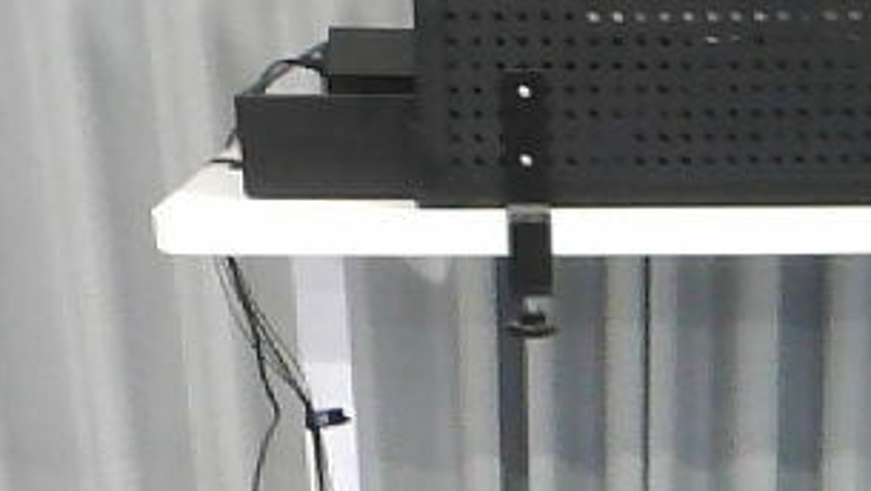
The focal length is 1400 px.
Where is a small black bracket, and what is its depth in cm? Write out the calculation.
Position in the image: (521, 87)
Edge pixels: (523, 72), (530, 334)
Span in the image = √((530 − 523)² + (334 − 72)²) = 262 px
True span ≈ 17.6 cm
Distance = focal length × true span / span in the image = 1400 × 17.6 / 262 = 94.0 cm
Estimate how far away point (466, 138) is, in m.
0.96
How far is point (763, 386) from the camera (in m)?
1.73
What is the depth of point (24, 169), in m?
1.68
